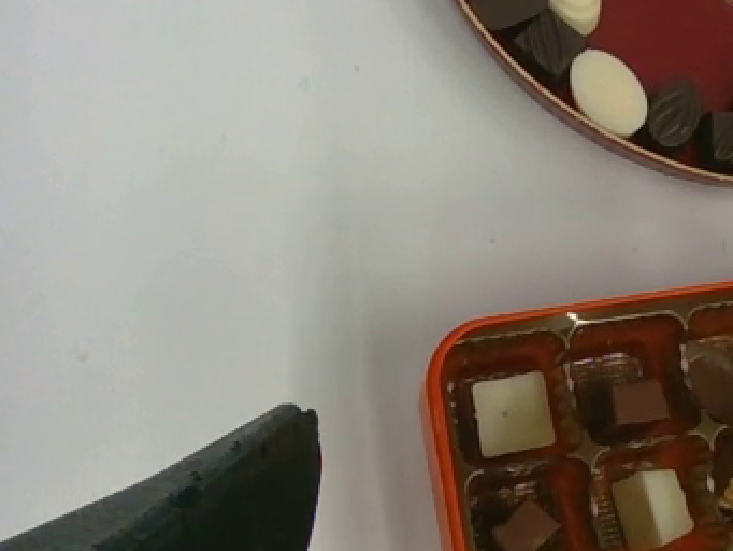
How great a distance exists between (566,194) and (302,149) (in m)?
0.105

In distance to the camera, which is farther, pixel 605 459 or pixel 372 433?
pixel 372 433

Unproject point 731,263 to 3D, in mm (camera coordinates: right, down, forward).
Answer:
(150, -5, 365)

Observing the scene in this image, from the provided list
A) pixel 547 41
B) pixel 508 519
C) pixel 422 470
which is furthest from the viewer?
pixel 547 41

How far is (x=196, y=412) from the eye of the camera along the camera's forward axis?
0.351 metres

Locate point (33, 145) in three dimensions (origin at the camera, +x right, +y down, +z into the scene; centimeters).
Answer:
(-11.7, -4.7, 37.8)

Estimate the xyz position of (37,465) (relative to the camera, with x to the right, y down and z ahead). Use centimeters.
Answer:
(-10.7, 6.5, 34.7)

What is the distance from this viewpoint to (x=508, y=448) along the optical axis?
1.032ft

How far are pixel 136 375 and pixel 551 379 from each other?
14.6 centimetres

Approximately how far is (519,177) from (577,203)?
0.026 meters

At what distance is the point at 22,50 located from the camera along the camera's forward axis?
15.27 inches

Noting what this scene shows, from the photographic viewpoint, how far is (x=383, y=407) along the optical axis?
0.351 meters

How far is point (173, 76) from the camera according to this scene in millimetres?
386

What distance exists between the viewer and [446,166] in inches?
14.78

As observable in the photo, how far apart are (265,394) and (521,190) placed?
0.412 ft

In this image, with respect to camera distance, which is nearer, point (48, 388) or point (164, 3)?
point (48, 388)

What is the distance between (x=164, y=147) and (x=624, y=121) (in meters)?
0.176

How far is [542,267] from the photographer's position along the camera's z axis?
364mm

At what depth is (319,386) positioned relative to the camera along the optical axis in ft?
1.158

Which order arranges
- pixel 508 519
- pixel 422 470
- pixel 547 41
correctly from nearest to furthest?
pixel 508 519 → pixel 422 470 → pixel 547 41

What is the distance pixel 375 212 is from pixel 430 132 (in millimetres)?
41

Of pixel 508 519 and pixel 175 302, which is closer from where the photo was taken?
pixel 508 519

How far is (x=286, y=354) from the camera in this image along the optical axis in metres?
0.356
